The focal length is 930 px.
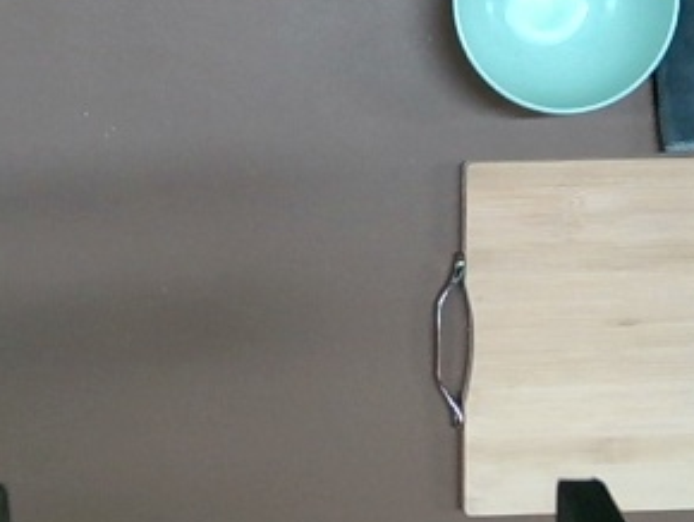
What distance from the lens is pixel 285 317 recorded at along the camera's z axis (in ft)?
2.001

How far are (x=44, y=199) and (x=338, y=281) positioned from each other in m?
0.195

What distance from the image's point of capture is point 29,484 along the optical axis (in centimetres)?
62.9

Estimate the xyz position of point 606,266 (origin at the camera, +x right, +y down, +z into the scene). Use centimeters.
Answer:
(16.7, 0.3, 59.9)

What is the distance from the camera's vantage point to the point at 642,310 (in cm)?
60.6

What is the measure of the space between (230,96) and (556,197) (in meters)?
0.216

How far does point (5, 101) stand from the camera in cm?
57.4

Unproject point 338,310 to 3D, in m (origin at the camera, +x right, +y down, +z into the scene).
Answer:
(-0.005, 0.031, 0.610)

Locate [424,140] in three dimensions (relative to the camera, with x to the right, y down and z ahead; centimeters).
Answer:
(5.0, -7.8, 58.9)

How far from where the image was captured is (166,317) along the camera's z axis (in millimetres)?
607

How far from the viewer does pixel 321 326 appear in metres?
0.612

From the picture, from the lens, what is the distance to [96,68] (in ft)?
1.875

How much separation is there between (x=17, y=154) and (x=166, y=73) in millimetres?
108

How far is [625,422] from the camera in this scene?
623 mm

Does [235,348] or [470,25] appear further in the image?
[235,348]

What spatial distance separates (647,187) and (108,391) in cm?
37.2

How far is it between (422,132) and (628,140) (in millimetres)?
134

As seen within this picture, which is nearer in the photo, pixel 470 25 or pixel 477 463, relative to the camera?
pixel 470 25

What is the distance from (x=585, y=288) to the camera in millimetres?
602

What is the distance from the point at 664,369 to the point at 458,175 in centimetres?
18.6
